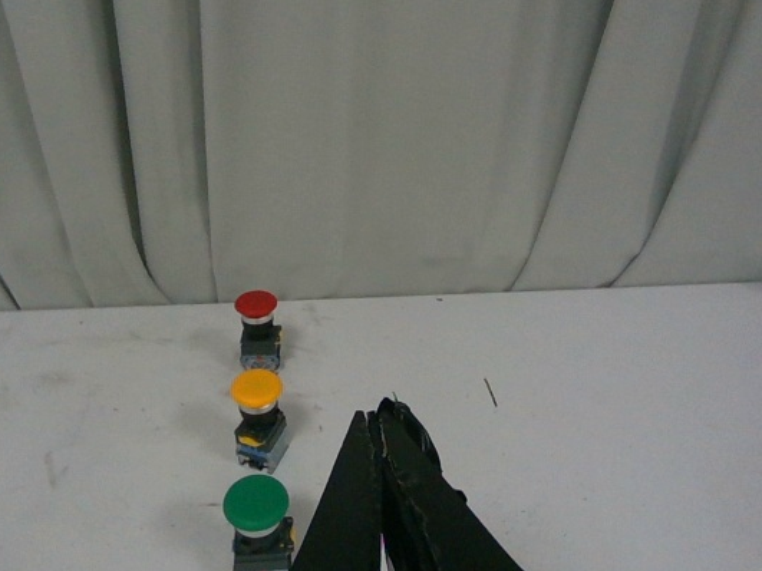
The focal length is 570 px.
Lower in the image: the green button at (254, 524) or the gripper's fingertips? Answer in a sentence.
The green button at (254, 524) is lower in the image.
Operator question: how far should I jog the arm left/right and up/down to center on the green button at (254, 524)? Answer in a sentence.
The sideways and vertical offset from the gripper's axis to the green button at (254, 524) is 3.6 centimetres to the left and 20.1 centimetres down.
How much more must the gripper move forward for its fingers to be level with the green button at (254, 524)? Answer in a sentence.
Along the tool axis, the green button at (254, 524) sits beyond the tool tip by 13.5 centimetres.
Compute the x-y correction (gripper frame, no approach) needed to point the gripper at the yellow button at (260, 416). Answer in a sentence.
In the end effector's frame, pointing the fingers straight at the yellow button at (260, 416) calls for a shift of 4.1 centimetres to the left and 22.0 centimetres down.
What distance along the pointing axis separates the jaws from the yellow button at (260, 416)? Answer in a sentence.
Depth-wise, along the approach, the yellow button at (260, 416) lies in front of the fingers by 24.4 centimetres.
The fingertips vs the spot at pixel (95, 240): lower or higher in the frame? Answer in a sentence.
In the frame, the fingertips appear lower than the spot at pixel (95, 240).
